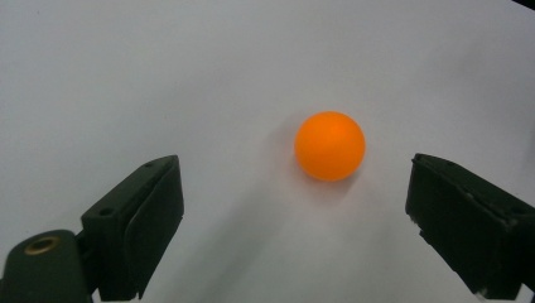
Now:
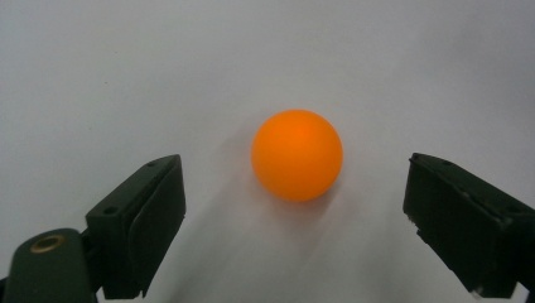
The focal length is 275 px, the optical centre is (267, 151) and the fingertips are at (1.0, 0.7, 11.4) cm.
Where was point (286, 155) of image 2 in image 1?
[323, 146]
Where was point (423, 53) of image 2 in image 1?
[432, 71]
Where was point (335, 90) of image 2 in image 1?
[357, 98]
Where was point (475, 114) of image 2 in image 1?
[474, 123]
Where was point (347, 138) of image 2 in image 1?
[366, 139]
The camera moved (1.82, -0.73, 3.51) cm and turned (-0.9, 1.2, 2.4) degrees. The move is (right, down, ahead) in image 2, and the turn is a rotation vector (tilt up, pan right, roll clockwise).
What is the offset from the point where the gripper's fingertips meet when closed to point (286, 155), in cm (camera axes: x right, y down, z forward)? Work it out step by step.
Same point in image 1: (323, 146)
Lens distortion: small
Without the rotation = (323, 146) rotated by (0.9, -1.2, -2.4) degrees = (317, 139)
Disparity in x = 317 - 286 = 31 px
Pixels from centre = 317 - 267 = 50 px
Depth = (focal length * move right - pixels from centre * move ahead) / disparity = (275 * 1.82 - 50 * 3.51) / 31 = (500.5 - 175.5) / 31 = 325 / 31 = 10.5 cm
Right of the camera = (x - centre x) * depth / focal length = (286 - 267) * 10.5 / 275 = 0.7 cm
Down from the camera = (y - centre y) * depth / focal length = (155 - 151) * 10.5 / 275 = 0.2 cm
Offset = (right, down, depth) - fingertips = (0.7, 0.2, 10.5) - (1.0, 0.7, 11.4) = (-0.3, -0.5, -0.9) cm
Would the fingertips close on that exact spot? yes
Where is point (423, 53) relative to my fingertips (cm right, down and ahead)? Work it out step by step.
Same point in image 1: (432, 71)
Lens distortion: small
Without the rotation = (432, 71) rotated by (0.9, -1.2, -2.4) degrees = (422, 61)
Disparity in y = 61 - 53 = 8 px, too small to triangulate
Depth ≈ 20.0 cm
Right of the camera = (x - centre x) * depth / focal length = (423 - 267) * 20.0 / 275 = 11.3 cm
Down from the camera = (y - centre y) * depth / focal length = (53 - 151) * 20.0 / 275 = -7.1 cm
Offset = (right, down, depth) - fingertips = (11.3, -7.1, 20.0) - (1.0, 0.7, 11.4) = (10.3, -7.8, 8.6) cm
Would the fingertips close on that exact spot? no
